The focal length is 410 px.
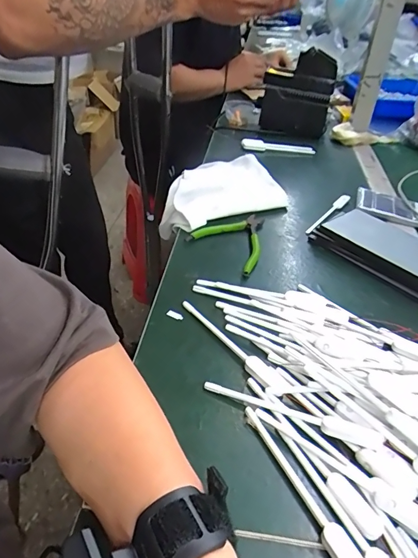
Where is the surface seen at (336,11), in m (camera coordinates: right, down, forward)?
(0.454, -0.955, 1.462)

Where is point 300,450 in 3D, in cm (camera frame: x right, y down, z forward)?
(7.0, 13.1, 31.4)

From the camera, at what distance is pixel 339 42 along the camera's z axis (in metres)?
1.39

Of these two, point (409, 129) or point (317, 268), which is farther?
point (409, 129)

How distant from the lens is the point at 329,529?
0.880ft

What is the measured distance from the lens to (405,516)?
0.27 meters

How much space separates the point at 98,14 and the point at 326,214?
40.6 centimetres

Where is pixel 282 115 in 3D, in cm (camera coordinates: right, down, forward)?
(16.0, -35.6, 89.3)

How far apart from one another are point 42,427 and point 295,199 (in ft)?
1.76

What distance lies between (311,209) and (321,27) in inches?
58.97

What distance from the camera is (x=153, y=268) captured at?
1085 millimetres

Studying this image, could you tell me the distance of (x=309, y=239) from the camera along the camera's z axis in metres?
0.55

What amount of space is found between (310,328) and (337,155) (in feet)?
1.69

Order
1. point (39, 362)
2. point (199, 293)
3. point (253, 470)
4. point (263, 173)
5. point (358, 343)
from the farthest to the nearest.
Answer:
point (263, 173)
point (199, 293)
point (358, 343)
point (253, 470)
point (39, 362)

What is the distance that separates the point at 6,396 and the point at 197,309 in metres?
0.21

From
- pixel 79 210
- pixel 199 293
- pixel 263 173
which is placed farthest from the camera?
pixel 79 210

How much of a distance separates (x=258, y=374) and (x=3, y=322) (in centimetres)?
21.5

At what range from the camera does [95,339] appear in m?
0.30

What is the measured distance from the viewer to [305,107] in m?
0.86

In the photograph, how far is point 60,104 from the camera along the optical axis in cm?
56.3

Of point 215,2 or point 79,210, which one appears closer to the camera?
point 215,2

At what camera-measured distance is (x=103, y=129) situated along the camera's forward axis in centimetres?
220.7

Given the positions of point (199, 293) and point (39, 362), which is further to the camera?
point (199, 293)
